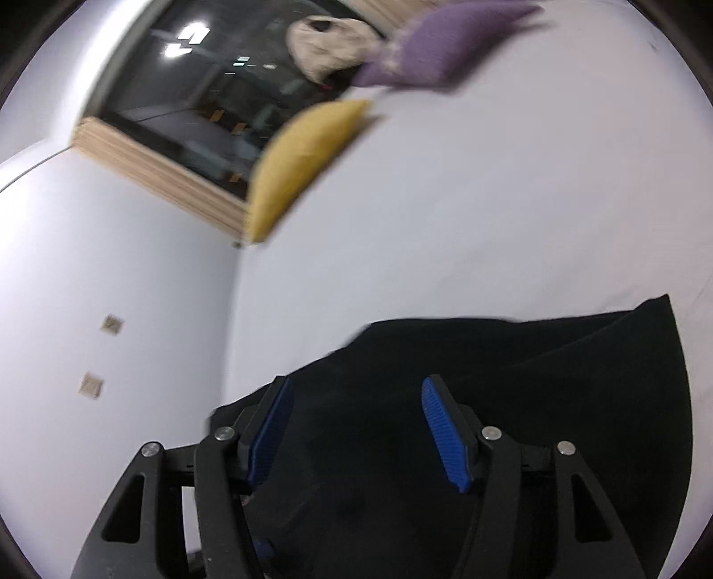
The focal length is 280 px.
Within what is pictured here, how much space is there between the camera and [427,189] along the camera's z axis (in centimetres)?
29.8

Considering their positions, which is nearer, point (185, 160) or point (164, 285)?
point (164, 285)

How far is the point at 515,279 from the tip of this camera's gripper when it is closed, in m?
0.141

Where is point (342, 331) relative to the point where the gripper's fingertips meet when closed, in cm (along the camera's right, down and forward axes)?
(-1.6, -1.3, 17.6)

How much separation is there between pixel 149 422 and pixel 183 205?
1647mm

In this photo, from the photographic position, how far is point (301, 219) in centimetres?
53.9

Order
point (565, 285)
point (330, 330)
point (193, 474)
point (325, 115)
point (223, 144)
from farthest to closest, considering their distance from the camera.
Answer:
1. point (223, 144)
2. point (325, 115)
3. point (330, 330)
4. point (565, 285)
5. point (193, 474)

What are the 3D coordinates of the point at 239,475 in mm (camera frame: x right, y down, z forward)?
(-33, 46, 62)

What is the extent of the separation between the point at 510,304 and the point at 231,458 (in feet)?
0.626

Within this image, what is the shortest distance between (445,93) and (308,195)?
1.210 feet

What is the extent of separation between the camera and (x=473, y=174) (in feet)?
0.821

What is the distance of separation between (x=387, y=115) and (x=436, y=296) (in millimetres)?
495

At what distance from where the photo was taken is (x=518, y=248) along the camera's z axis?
0.185 m

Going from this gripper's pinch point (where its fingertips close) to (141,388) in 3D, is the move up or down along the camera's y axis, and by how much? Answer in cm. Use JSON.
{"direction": "down", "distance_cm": 28.4}

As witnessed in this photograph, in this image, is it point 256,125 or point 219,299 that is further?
point 256,125

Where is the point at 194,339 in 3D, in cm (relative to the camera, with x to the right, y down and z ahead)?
(-81.9, 14.5, 121.3)

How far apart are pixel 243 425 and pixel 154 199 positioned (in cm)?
224.4

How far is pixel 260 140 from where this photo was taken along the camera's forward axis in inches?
99.32

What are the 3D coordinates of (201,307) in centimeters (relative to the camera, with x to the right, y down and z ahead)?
(-87.5, -1.9, 137.4)

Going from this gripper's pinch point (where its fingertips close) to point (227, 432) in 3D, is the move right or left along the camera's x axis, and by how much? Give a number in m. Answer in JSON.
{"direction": "left", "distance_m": 0.042}

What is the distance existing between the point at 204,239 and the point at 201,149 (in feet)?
3.982

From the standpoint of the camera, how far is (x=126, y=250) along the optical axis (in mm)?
1123

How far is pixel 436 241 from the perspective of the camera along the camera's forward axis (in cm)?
25.7

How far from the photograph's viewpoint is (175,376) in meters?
1.010

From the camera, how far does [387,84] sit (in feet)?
1.687

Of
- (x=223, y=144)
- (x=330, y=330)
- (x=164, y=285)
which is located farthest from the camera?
(x=223, y=144)

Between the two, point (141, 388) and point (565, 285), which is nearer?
point (565, 285)
